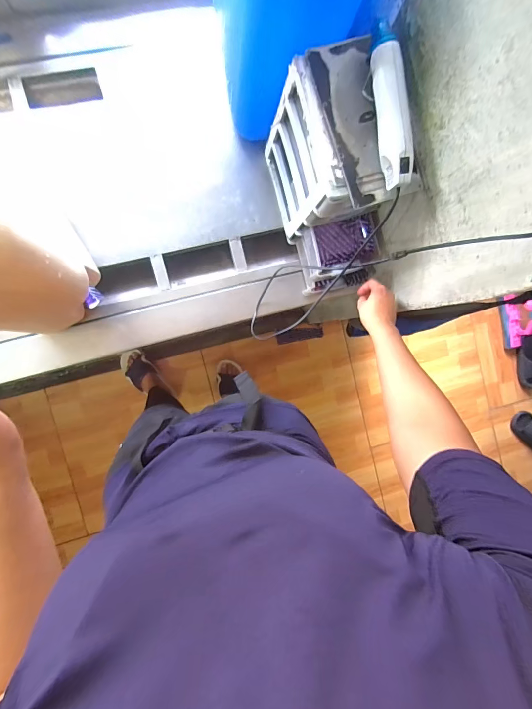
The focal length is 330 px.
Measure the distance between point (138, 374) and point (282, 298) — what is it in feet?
2.413

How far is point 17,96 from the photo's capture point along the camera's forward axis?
2.148ft

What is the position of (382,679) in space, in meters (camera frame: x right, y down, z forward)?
(0.052, 0.143, 0.147)

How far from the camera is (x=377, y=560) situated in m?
0.189

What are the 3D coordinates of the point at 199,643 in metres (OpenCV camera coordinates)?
(-0.035, 0.150, 0.172)

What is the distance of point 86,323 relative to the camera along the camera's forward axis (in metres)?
0.681

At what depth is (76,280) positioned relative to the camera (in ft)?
1.733

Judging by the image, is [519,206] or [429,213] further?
[429,213]

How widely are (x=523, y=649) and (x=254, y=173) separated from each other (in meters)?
0.808

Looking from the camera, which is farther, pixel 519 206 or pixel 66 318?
pixel 66 318

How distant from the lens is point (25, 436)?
1.203 metres

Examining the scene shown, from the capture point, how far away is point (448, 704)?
0.137 m

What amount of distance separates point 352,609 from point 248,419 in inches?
11.06

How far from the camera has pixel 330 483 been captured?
242 mm

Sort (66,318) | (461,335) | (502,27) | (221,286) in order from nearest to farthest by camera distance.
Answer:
(502,27) < (66,318) < (221,286) < (461,335)

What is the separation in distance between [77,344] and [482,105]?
0.792 meters

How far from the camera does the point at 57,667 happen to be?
0.175 metres

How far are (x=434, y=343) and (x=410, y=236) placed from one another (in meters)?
0.992

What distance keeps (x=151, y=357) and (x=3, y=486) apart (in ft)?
3.195

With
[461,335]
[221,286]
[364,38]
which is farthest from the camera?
[461,335]

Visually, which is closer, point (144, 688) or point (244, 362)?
point (144, 688)

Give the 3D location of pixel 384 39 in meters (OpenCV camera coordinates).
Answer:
(0.163, -0.431, 0.454)

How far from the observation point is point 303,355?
137.6 centimetres
